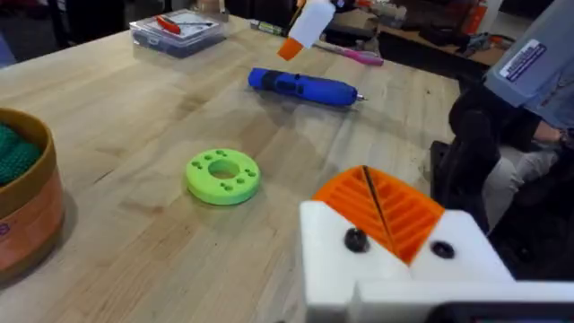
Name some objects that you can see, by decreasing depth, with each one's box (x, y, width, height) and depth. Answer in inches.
- green marker: [249, 20, 38, 17]; 36.5 in
- pink pen: [315, 42, 69, 24]; 33.7 in
- clear plastic box: [130, 9, 94, 49]; 28.2 in
- blue electric screwdriver: [248, 67, 117, 39]; 23.7 in
- green plastic ring: [186, 149, 74, 56]; 16.3 in
- terracotta pot: [0, 108, 64, 173]; 9.9 in

